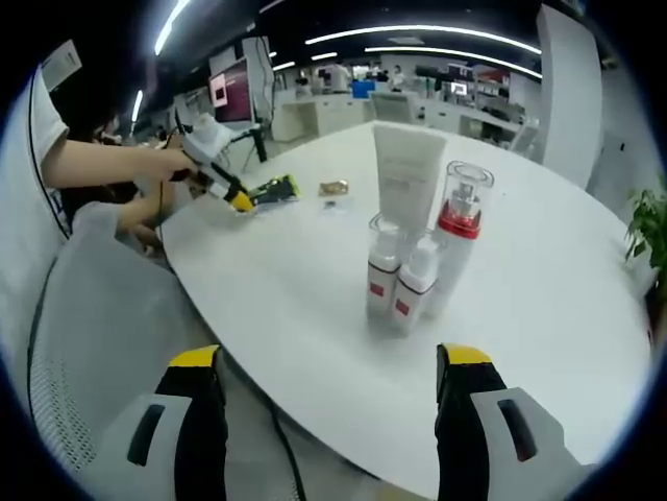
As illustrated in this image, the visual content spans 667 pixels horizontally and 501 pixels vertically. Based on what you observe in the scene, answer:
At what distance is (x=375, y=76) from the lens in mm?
3775

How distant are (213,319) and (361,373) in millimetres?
200

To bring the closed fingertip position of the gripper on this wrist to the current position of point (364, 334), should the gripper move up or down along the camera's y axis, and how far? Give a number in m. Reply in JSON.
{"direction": "down", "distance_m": 0.035}

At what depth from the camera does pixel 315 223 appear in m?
0.39

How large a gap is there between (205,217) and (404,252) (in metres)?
0.47

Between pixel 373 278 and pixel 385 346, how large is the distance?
3.14 inches

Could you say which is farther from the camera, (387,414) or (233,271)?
(233,271)

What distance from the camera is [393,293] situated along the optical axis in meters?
0.20

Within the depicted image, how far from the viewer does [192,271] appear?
0.33 metres

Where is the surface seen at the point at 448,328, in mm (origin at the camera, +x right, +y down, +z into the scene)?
(136, 88, 216)

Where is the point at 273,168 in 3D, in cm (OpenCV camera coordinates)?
(-17.1, -25.2, 62.6)

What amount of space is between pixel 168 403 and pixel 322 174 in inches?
21.78

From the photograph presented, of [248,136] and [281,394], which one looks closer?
[281,394]

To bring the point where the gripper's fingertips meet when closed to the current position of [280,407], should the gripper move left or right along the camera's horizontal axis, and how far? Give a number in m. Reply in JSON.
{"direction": "left", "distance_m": 0.060}

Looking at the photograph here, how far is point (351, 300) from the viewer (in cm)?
26.4

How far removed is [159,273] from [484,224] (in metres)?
0.59

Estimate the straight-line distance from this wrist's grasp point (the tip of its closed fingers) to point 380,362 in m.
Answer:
0.10

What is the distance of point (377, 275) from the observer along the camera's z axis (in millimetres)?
193

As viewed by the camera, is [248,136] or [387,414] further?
[248,136]

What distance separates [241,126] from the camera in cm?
59.9

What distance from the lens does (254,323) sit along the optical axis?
0.25 m

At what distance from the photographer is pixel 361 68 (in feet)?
12.10

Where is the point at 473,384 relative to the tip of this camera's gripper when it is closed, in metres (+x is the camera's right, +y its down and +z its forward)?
(0.043, -0.005, -0.068)

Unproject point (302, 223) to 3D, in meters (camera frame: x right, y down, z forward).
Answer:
(-0.048, -0.049, 0.391)

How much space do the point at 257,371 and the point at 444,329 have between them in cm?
21.2

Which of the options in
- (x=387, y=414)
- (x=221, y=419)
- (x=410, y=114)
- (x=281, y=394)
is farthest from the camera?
(x=410, y=114)

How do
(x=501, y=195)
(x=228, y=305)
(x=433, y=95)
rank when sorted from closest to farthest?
(x=228, y=305), (x=501, y=195), (x=433, y=95)
